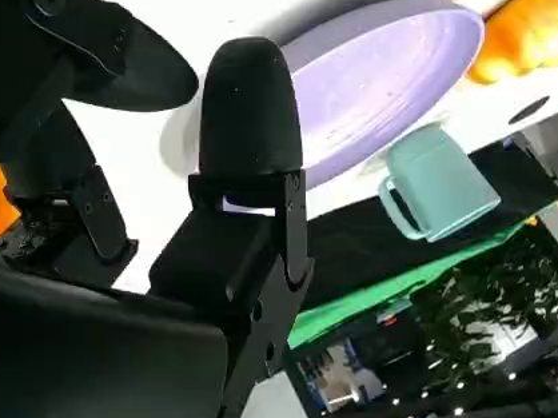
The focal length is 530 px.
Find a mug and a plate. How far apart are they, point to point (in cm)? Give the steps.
Mug: pixel (437, 186), depth ≈ 48.3 cm
Plate: pixel (383, 80), depth ≈ 35.0 cm
Gap across the image ≈ 11.0 cm
Depth gap = 48.3 - 35.0 = 13.3 cm
Total distance = sqrt(gap across the image^2 + depth gap^2) = sqrt(11.0^2 + 13.3^2) = 17.3 cm
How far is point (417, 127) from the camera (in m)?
0.495
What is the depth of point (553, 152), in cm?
211.0
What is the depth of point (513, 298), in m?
4.066
